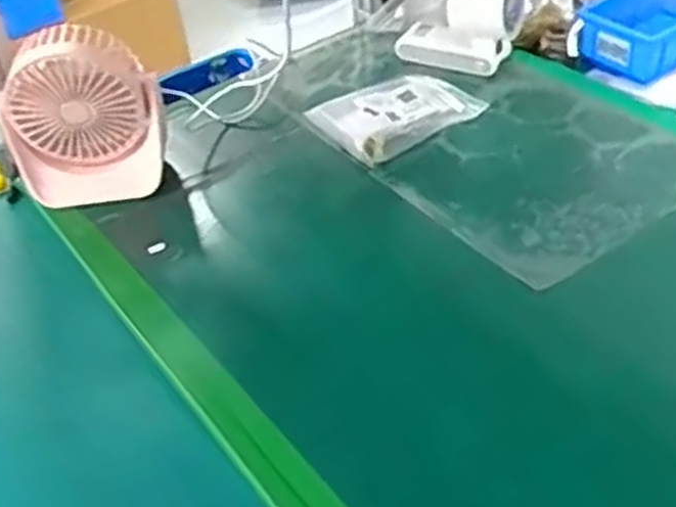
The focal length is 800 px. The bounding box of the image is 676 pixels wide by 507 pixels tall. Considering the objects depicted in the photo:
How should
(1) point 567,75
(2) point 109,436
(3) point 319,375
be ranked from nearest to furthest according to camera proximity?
(2) point 109,436 → (3) point 319,375 → (1) point 567,75

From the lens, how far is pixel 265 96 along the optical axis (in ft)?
2.574

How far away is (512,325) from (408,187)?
0.159m

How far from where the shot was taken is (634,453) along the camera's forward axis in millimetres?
773

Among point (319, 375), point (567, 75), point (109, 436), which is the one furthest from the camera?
point (567, 75)

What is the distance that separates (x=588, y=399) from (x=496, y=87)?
1.019ft

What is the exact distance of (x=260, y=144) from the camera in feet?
2.429

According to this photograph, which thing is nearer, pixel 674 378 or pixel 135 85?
pixel 135 85

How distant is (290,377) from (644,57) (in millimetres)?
457

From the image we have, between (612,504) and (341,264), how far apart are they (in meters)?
0.372

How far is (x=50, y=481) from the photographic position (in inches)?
26.92

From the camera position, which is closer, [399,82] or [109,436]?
[109,436]

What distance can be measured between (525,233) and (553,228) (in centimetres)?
2.2

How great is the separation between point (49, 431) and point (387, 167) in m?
0.375

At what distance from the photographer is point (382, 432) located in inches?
29.80

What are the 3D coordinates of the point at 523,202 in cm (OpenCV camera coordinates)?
(14.9, -4.1, 65.0)

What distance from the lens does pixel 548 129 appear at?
0.724 m

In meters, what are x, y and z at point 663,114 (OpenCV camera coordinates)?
(0.300, -0.128, 0.747)

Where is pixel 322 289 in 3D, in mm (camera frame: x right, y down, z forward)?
(-13, 31, 672)

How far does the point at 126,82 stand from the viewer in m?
0.650

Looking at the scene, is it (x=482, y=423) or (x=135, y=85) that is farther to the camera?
(x=482, y=423)

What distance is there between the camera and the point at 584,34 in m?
0.812

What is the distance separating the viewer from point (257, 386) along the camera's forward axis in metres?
0.696
